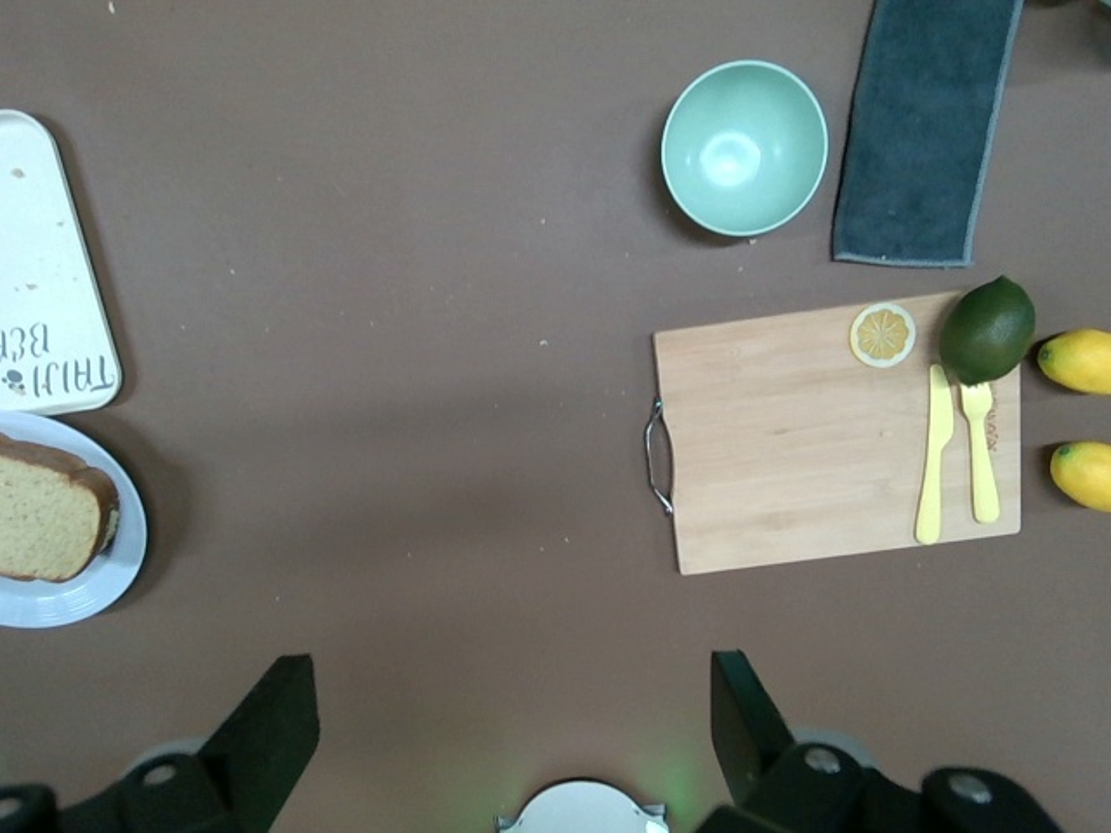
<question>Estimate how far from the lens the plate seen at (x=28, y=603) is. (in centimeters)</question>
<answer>Around 65.4 cm.</answer>
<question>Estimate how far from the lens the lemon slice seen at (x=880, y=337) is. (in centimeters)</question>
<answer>Around 60.6 cm.</answer>
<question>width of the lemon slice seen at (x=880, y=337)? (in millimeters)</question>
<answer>Around 58 mm.</answer>
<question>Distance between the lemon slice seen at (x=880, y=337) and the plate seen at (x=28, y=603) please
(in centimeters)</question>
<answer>Around 85.4 cm.</answer>
